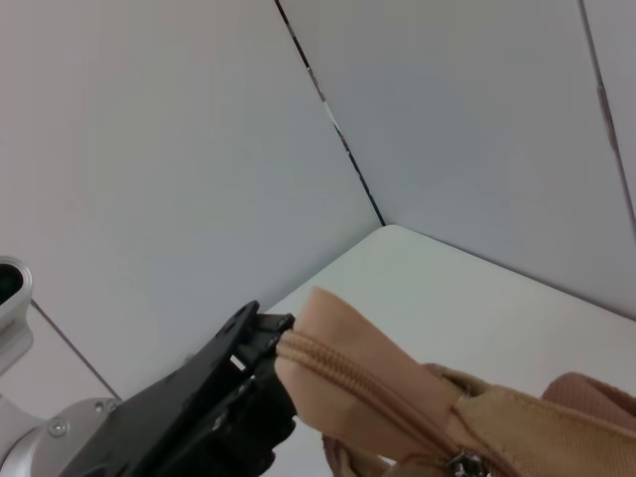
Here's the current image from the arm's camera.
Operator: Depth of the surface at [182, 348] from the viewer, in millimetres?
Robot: approximately 745 millimetres
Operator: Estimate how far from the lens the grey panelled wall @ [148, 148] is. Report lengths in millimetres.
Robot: approximately 662 millimetres
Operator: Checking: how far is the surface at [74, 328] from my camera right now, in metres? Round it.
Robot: approximately 0.68 metres
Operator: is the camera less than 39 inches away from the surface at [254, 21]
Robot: yes
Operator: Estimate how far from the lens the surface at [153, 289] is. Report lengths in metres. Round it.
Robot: approximately 0.71 metres
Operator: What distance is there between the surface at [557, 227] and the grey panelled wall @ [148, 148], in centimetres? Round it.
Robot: approximately 43 centimetres
